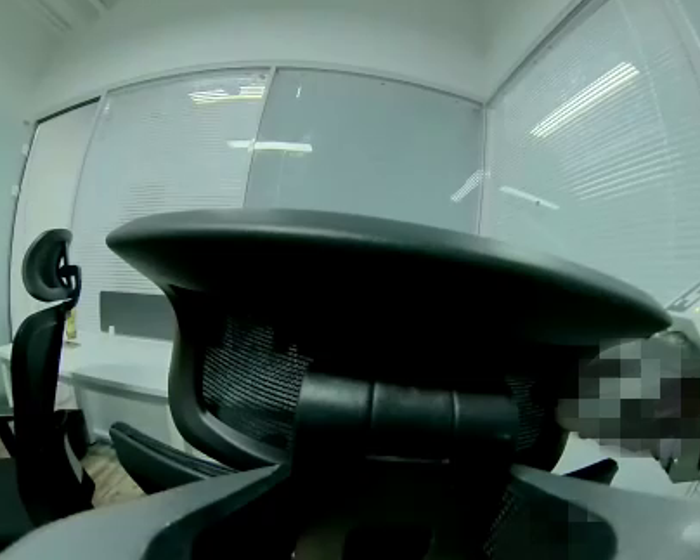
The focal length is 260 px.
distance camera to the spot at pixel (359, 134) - 5 ft
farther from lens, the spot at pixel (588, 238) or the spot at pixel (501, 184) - The spot at pixel (501, 184)
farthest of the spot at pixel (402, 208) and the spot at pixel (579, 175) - The spot at pixel (402, 208)
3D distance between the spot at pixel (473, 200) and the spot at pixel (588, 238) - 3 ft
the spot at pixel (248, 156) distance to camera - 5 ft
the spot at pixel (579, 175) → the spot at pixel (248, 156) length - 5 ft
